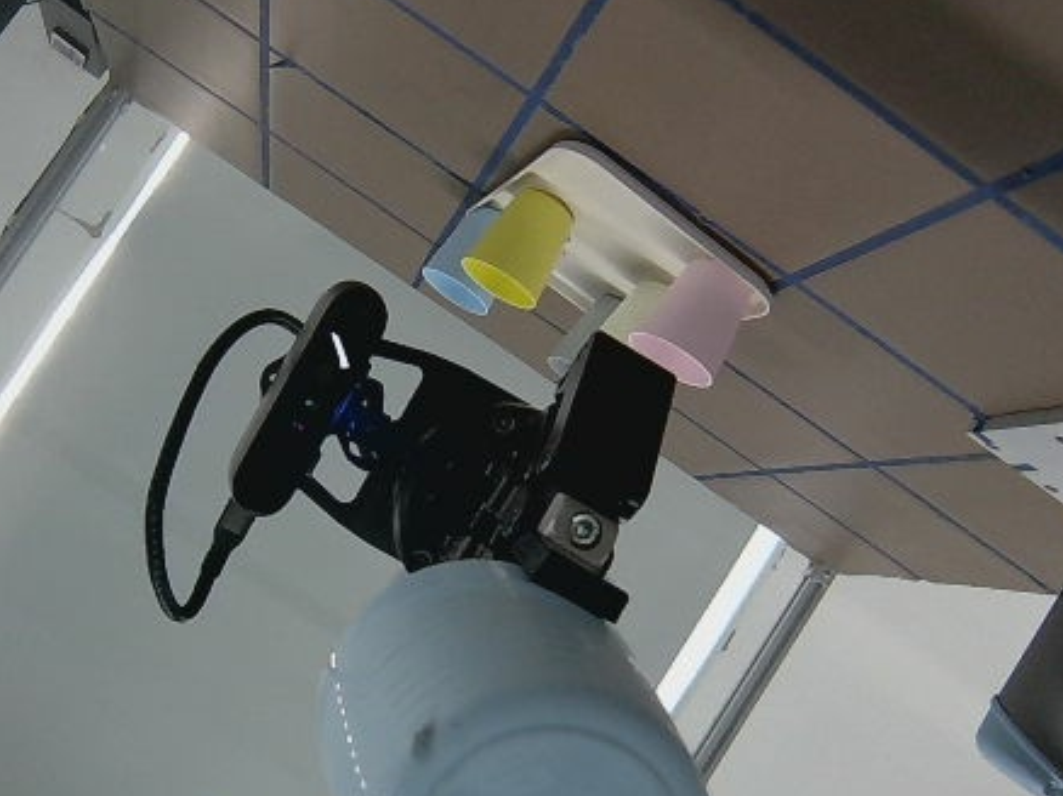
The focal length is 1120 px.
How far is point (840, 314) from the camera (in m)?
0.866
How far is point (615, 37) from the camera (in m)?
0.700
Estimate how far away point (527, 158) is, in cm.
93.5
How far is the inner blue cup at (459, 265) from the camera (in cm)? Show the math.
Physical size: about 8.5 cm
Edge pixels: (456, 305), (463, 218)
Apparent size = sqrt((463 - 456)^2 + (305 - 218)^2) = 87 px
Depth = focal length * physical size / apparent size = 1120 * 8.5 / 87 = 109.4 cm
